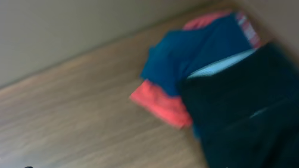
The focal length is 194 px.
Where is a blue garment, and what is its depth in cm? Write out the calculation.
Pixel: (200, 50)
Opposite edges: (148, 79), (236, 23)
Apparent size = sqrt((236 - 148)**2 + (79 - 23)**2) = 104 px
Physical size ~ 20.9 cm
Depth = focal length * physical size / apparent size = 194 * 20.9 / 104 = 39.0 cm
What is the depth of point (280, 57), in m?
0.343
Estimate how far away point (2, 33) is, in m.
0.338
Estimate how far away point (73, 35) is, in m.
0.407
